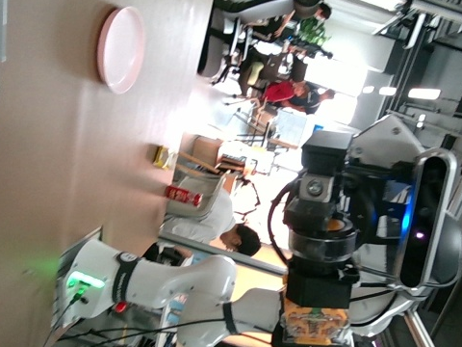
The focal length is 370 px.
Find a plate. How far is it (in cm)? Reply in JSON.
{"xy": [122, 36], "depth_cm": 80.0}
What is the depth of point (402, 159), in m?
0.329
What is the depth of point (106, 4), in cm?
72.7
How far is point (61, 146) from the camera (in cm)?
72.2
